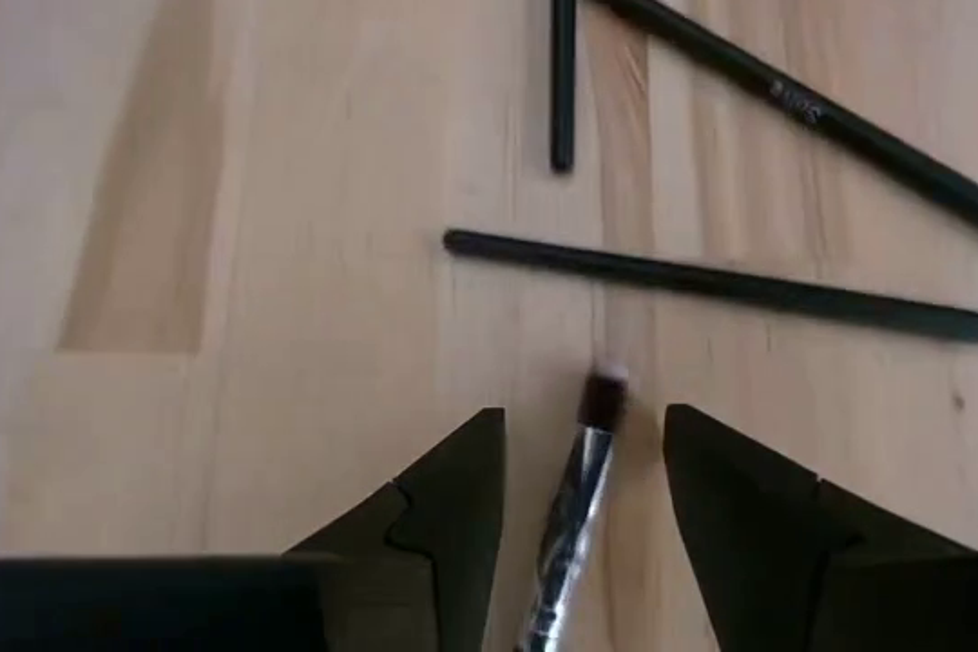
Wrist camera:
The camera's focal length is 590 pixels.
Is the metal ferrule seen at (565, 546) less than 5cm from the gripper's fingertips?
yes

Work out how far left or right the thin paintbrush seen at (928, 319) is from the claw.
6.4cm to the right

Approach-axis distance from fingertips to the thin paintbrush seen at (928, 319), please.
0.9cm

